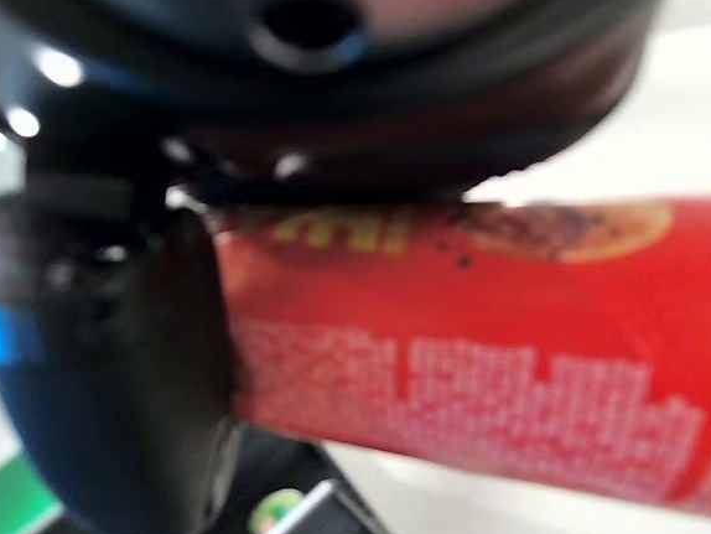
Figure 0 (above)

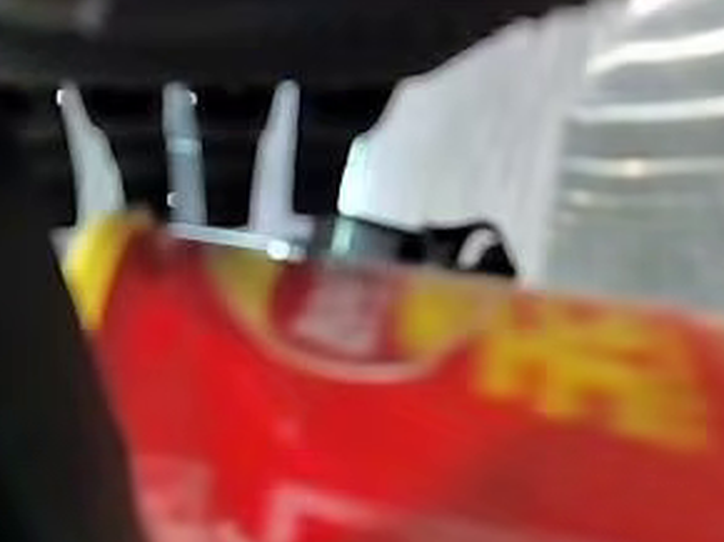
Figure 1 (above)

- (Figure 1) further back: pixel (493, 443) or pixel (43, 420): Pixel (493, 443).
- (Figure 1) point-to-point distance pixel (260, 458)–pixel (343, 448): 1 cm.
